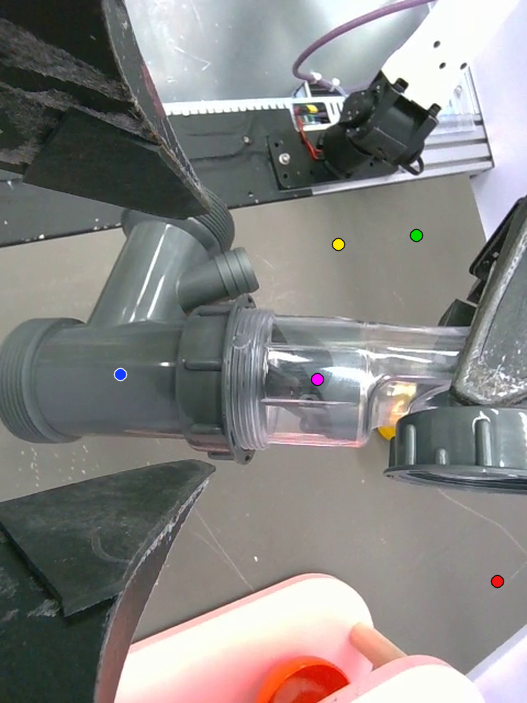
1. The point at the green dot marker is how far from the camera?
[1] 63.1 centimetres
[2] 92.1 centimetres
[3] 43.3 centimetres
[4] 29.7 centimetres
1
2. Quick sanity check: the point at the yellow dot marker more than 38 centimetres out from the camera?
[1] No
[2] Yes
2
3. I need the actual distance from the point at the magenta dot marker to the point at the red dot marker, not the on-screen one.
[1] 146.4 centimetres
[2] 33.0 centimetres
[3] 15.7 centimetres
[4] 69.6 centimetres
4
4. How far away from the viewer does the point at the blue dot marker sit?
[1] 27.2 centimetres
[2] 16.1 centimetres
2
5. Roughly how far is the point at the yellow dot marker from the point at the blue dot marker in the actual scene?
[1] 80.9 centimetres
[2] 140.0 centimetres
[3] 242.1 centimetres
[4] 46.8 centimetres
4
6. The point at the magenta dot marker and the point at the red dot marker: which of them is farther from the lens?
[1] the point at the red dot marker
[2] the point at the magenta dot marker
1
